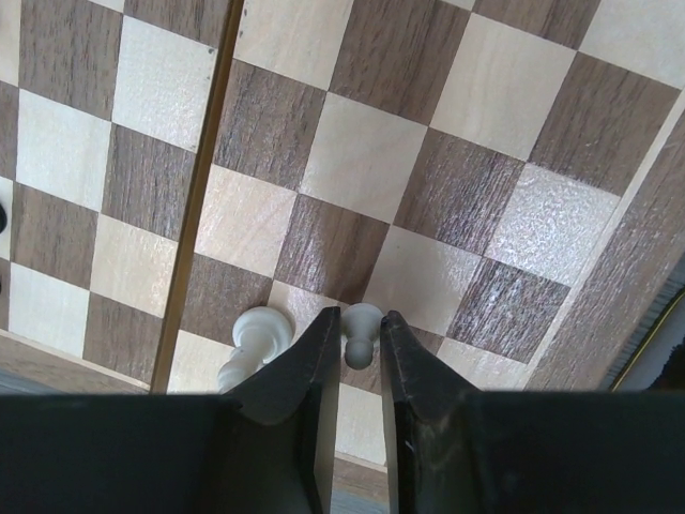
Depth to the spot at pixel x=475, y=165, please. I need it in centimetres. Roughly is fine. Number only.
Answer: 13
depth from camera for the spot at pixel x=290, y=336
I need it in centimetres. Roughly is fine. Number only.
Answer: 16
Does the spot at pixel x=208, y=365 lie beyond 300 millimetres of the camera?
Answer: Nope.
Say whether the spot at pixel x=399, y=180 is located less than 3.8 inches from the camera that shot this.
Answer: Nope.
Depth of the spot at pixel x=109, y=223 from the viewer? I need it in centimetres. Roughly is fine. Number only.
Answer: 16
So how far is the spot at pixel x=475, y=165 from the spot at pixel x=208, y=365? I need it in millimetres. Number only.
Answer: 116
